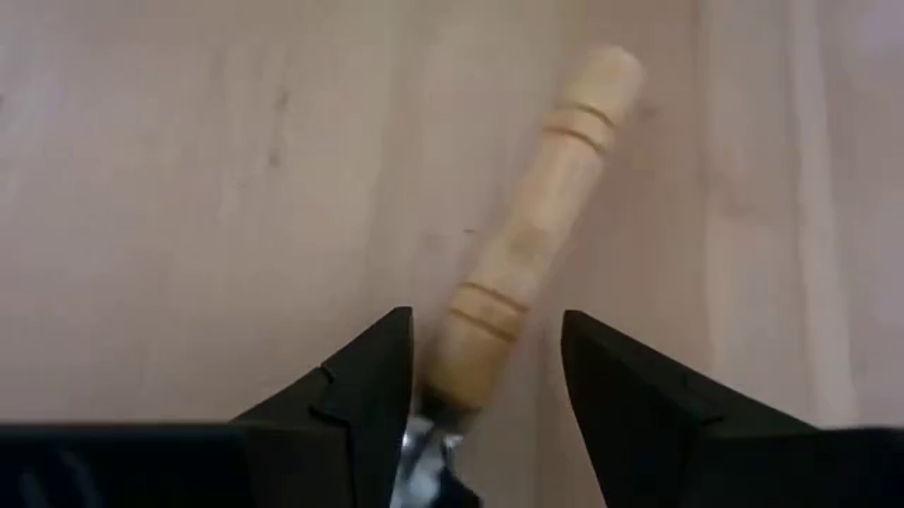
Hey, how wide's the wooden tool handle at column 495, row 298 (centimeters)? 1.5 centimeters
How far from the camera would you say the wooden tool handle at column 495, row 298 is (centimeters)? 10.4 centimeters
